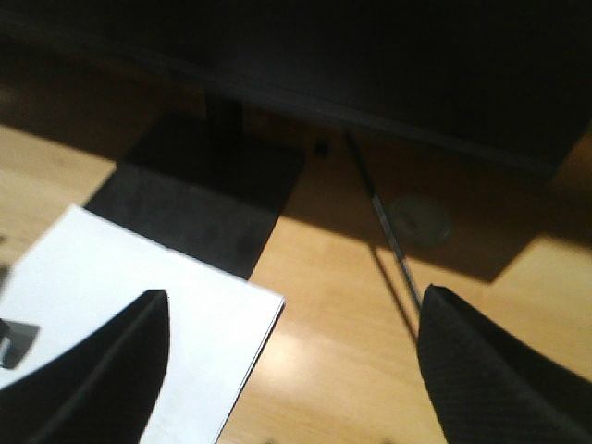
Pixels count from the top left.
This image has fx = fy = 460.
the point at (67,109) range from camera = 531 mm.
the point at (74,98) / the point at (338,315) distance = 407 mm.
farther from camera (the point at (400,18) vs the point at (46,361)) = The point at (46,361).
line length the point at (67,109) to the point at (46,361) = 312 mm.
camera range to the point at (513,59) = 248 mm.
